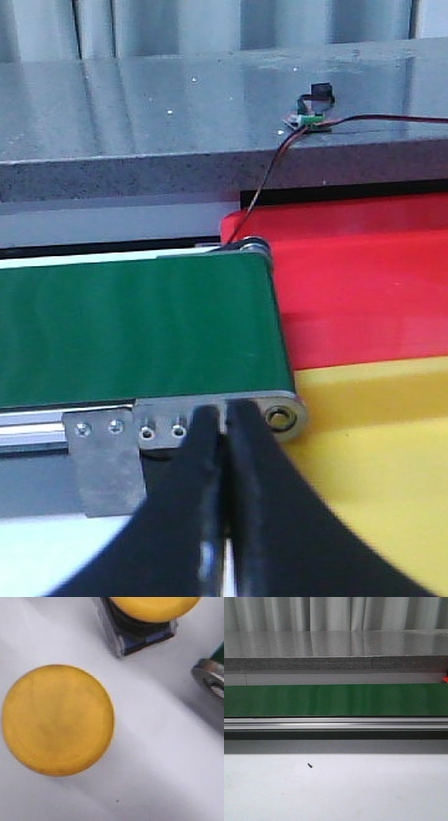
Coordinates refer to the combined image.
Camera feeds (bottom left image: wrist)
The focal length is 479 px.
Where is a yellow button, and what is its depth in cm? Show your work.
Pixel: (58, 718)
Edges: (1, 720), (114, 720)
Size in the image = 114 - 1 = 113 px
Physical size ≈ 3.8 cm
Depth = focal length × physical size / size in the image = 479 × 3.8 / 113 = 16.1 cm
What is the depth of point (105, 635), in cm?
24.0
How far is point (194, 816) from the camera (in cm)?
23.9
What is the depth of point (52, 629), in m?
0.237
